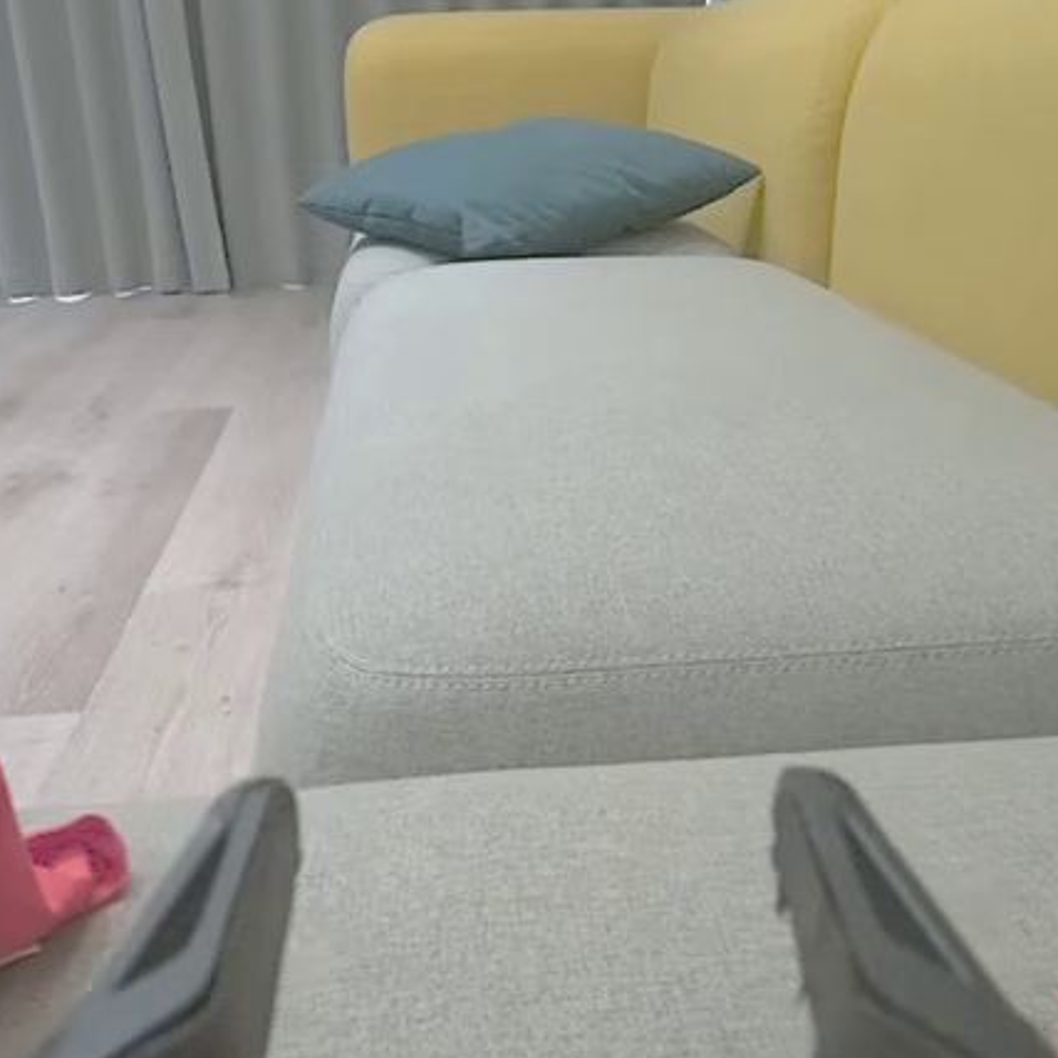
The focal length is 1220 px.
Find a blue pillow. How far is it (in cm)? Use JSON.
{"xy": [543, 187], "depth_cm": 154.8}
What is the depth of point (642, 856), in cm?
34.9
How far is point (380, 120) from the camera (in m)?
2.589
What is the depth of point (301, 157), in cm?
337.1
